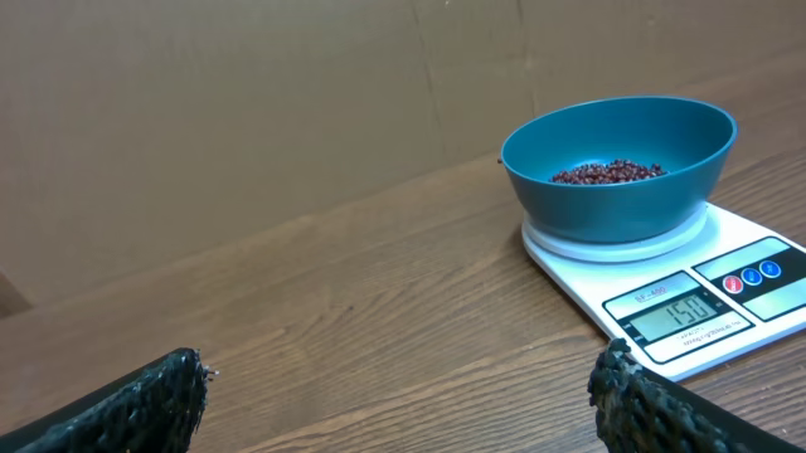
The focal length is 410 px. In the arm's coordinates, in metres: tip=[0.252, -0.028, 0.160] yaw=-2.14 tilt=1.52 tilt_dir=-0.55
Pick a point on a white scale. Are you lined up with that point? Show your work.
White scale: at (693, 291)
Spot straight below the gripper: below the picture
Error right in the picture ≈ 0.165 m
Error up in the picture ≈ 0.154 m
Picture right, in the arm's axes = (cos(yaw), sin(yaw)) = (cos(-2.14), sin(-2.14)) = (-0.539, -0.842)
Picture up, in the arm's axes = (-sin(yaw), cos(yaw)) = (0.842, -0.539)
Move = error right * picture right + error up * picture up = 0.165 * (-0.539, -0.842) + 0.154 * (0.842, -0.539) = (0.041, -0.222) m
Target = tip + move = (0.252, -0.028) + (0.041, -0.222) = (0.293, -0.250) m
Length of the move = sqrt(0.041^2 + (-0.222)^2) = 0.226 m
Lined up (within 0.02 m)? 0.226 >= 0.02, so no
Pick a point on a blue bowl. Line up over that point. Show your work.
Blue bowl: at (670, 131)
Spot straight below the gripper: below the picture
Error right in the picture ≈ 0.217 m
Error up in the picture ≈ 0.285 m
Picture right, in the arm's axes = (cos(yaw), sin(yaw)) = (cos(-2.14), sin(-2.14)) = (-0.539, -0.842)
Picture up, in the arm's axes = (-sin(yaw), cos(yaw)) = (0.842, -0.539)
Move = error right * picture right + error up * picture up = 0.217 * (-0.539, -0.842) + 0.285 * (0.842, -0.539) = (0.123, -0.336) m
Target = tip + move = (0.252, -0.028) + (0.123, -0.336) = (0.375, -0.364) m
Length of the move = sqrt(0.123^2 + (-0.336)^2) = 0.358 m
Lined up already (within 0.02 m)? 0.358 >= 0.02, so no
